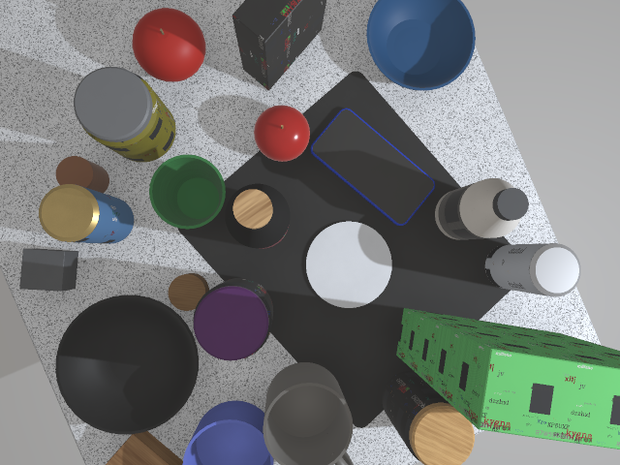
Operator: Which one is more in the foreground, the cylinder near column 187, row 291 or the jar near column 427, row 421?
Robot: the jar
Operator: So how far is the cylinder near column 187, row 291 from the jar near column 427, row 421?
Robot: 11.3 in
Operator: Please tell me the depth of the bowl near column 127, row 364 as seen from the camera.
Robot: 26.0 in
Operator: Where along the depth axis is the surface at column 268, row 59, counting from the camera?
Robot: 22.8 in
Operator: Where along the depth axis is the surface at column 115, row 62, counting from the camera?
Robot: 26.6 in
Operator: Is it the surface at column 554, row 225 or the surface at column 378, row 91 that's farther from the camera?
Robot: the surface at column 554, row 225
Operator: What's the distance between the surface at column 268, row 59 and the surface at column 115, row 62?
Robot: 8.1 in
